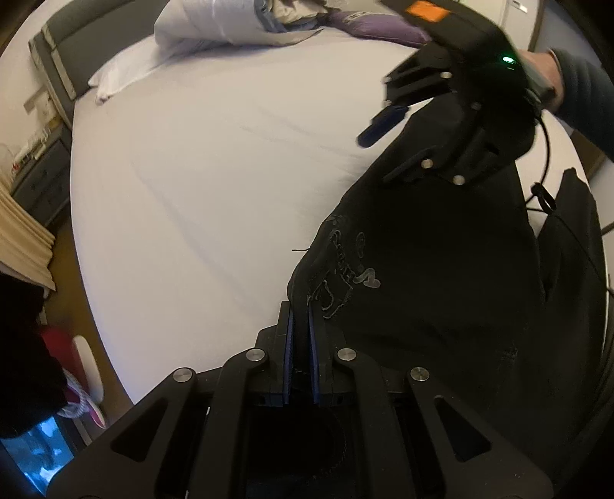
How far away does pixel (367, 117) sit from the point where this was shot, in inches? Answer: 15.8
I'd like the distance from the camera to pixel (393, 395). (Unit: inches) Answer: 2.5
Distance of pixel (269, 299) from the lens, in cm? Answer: 24.6
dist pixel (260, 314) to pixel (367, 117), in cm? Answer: 40.6
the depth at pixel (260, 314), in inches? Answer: 9.3
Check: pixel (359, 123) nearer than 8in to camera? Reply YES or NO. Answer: NO
